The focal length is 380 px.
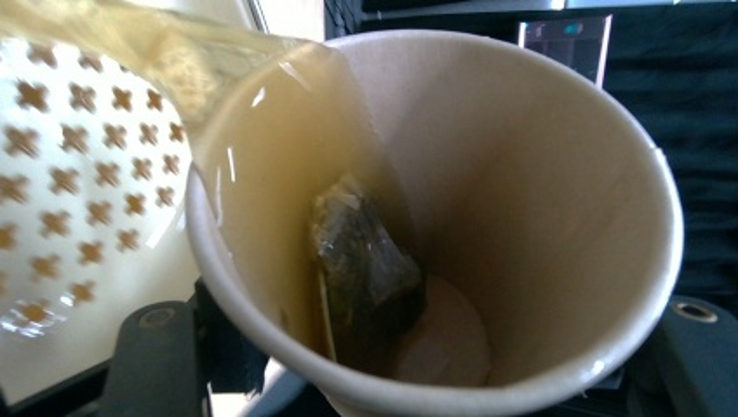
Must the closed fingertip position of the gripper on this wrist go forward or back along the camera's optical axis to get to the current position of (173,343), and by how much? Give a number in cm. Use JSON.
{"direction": "back", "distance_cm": 5.1}

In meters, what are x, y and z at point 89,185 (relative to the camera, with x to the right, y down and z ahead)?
(-0.150, -0.013, 0.203)

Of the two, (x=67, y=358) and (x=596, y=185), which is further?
(x=67, y=358)

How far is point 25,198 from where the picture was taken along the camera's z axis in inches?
6.95

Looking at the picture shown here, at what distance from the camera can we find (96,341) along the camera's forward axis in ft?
0.716

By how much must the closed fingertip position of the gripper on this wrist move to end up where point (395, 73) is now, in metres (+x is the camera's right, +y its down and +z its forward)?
(-0.002, -0.044, -0.014)

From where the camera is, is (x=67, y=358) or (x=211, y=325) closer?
(x=211, y=325)

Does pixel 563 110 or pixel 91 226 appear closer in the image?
pixel 563 110

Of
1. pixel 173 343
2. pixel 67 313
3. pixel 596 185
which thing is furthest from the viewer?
pixel 67 313

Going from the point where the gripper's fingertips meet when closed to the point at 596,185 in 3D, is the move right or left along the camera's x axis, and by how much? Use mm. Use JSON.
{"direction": "right", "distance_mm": 40}

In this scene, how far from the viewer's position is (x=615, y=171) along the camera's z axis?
77 mm

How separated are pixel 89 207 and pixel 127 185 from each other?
2.5 centimetres

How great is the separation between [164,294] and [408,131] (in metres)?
0.225

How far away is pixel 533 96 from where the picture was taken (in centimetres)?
9.1

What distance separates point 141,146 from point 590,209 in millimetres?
240

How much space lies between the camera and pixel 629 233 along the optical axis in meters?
0.071

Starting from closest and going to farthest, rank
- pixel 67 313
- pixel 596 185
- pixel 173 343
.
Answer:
pixel 173 343 → pixel 596 185 → pixel 67 313

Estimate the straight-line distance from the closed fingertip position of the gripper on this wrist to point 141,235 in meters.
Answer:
0.196

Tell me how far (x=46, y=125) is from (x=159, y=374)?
188 millimetres

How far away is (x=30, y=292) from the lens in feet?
0.601

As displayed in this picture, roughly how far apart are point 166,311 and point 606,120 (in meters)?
0.095

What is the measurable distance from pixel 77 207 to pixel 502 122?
0.215m

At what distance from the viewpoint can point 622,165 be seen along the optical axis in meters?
0.076

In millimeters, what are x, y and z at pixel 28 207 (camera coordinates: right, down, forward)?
(-161, -1, 178)

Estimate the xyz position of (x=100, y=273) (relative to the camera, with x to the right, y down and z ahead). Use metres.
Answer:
(-0.153, 0.037, 0.215)

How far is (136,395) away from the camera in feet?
0.170

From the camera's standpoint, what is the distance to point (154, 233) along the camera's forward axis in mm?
245
